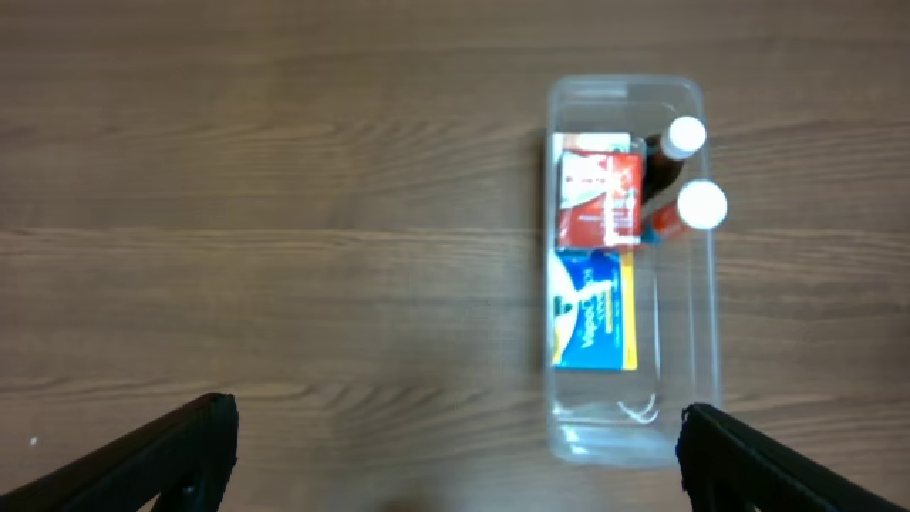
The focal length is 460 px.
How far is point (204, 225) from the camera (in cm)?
50.3
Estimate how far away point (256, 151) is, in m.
0.52
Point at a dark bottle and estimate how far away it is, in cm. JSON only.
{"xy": [674, 144], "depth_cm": 37.2}
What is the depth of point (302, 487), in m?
0.45
